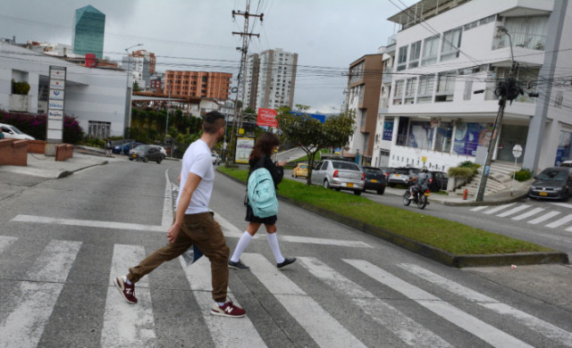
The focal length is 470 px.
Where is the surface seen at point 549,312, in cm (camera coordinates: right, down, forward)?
(317, 167, 564)

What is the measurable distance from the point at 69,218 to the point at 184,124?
72076 millimetres

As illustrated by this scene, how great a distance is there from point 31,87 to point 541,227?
148 ft

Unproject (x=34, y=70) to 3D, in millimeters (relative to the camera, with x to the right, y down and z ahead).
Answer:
(-24452, -10120, 45500)

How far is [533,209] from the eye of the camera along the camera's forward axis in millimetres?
21953

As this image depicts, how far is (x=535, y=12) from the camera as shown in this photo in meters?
28.9

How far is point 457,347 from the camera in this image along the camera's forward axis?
418 cm

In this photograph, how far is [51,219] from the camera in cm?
806

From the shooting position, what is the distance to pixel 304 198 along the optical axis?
1619cm

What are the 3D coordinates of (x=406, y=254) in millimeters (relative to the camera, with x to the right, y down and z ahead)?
(2223, 1496, 8656)

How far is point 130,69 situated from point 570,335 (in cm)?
6556

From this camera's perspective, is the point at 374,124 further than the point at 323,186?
Yes

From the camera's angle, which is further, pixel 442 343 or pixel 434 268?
pixel 434 268

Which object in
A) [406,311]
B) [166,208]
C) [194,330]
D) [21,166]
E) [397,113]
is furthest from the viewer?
[397,113]

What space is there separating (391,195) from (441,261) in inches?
766

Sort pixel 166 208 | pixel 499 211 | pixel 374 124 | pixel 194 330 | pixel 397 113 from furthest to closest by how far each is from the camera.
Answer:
pixel 374 124
pixel 397 113
pixel 499 211
pixel 166 208
pixel 194 330

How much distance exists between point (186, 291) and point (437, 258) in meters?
5.07

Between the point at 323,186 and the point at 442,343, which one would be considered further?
the point at 323,186

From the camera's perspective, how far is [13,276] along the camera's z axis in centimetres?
489

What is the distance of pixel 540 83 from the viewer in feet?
95.1

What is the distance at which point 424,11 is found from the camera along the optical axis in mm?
46625

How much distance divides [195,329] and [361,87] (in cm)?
6000

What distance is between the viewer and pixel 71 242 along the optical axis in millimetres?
6609
